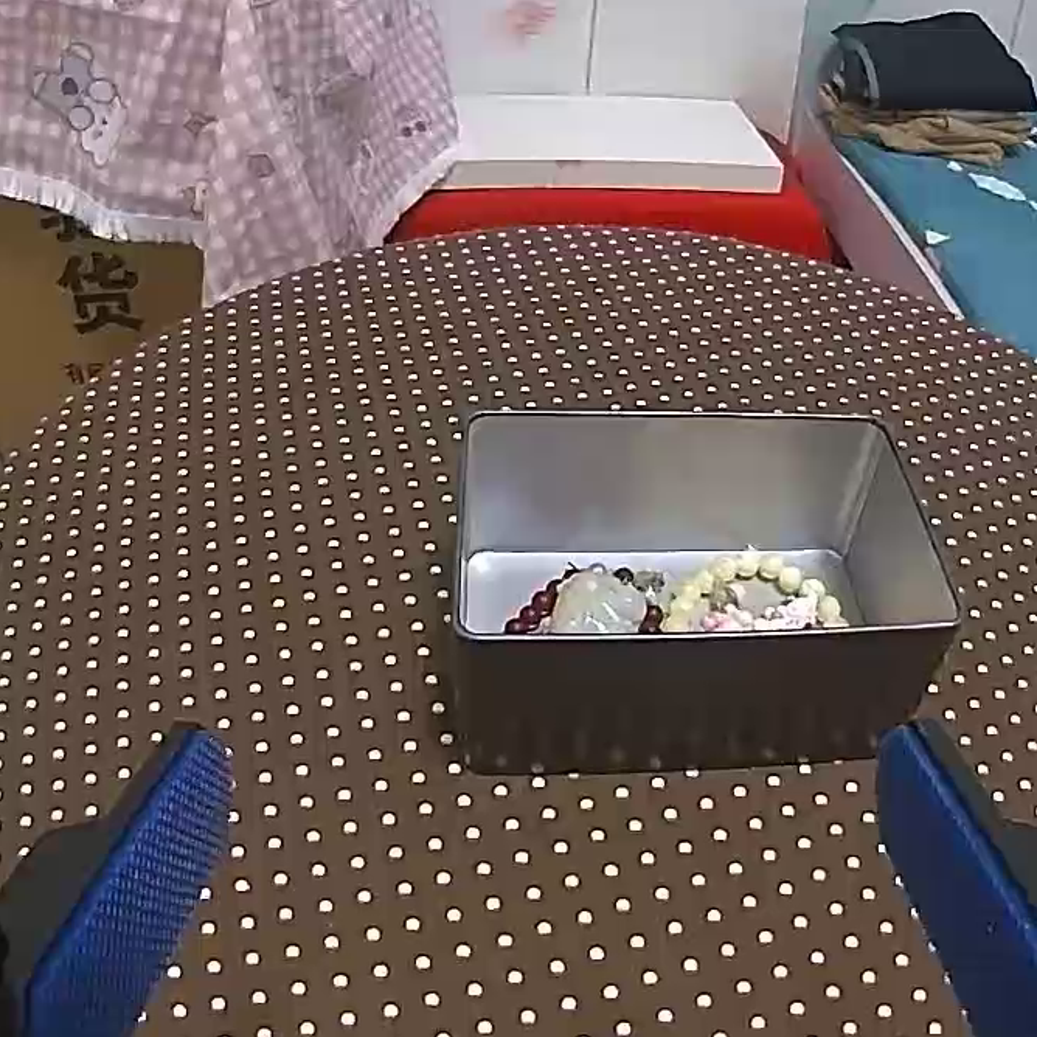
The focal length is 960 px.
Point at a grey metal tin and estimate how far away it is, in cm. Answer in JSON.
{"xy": [697, 682], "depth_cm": 26.1}
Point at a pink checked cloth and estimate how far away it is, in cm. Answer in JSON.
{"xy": [154, 61], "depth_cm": 78.7}
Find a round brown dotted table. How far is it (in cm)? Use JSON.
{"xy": [278, 558], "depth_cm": 35.6}
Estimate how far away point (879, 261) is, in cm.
135.9
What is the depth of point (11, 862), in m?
0.25
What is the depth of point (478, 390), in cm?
43.7
